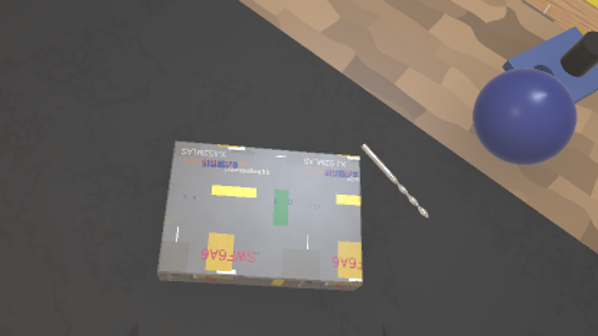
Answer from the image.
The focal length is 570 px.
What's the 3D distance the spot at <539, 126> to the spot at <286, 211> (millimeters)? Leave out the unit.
143
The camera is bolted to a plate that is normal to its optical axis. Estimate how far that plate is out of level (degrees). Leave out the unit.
23
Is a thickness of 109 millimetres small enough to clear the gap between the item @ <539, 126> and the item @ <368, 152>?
no
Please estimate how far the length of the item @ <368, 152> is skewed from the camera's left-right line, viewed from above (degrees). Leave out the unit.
50
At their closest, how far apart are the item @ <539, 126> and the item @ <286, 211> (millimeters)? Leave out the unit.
73
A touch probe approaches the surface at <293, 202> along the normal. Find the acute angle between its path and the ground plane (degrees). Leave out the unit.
90
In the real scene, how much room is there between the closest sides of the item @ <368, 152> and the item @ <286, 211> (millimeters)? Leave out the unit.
14
